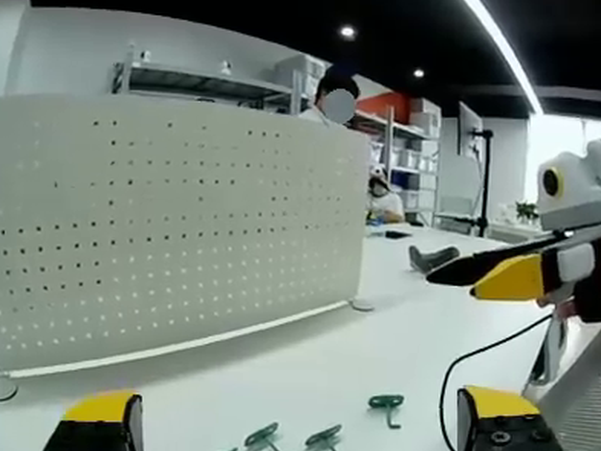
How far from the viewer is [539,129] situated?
4461 mm

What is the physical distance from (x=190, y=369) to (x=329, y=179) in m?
0.411

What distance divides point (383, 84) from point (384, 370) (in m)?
5.035

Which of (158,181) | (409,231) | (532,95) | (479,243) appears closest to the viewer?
(158,181)

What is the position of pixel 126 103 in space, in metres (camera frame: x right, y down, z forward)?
(-0.224, -0.162, 0.355)

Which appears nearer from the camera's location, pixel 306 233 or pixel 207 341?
pixel 207 341

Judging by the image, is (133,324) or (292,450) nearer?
(292,450)

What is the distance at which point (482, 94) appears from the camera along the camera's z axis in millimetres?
4700

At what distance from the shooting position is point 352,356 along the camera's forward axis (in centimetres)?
47.7

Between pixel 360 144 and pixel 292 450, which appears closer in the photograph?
pixel 292 450

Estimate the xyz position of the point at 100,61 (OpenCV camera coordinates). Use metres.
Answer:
(-1.713, -1.448, 2.142)

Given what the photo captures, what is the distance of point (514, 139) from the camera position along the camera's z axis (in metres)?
4.824

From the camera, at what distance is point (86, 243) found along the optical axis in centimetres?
34.9

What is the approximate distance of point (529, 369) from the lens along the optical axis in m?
0.404

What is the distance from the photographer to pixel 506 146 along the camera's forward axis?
4934 mm

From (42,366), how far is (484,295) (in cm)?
51.5

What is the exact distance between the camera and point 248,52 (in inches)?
122.49

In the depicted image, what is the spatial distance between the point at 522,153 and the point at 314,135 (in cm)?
585.5

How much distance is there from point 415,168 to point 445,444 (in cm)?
452.4

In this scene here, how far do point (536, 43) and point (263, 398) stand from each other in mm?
4610

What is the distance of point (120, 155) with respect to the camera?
363 millimetres

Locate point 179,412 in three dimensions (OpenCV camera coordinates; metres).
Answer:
(-0.142, 0.217, 0.314)

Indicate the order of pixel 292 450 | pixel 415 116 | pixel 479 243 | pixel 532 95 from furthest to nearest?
pixel 415 116, pixel 532 95, pixel 479 243, pixel 292 450
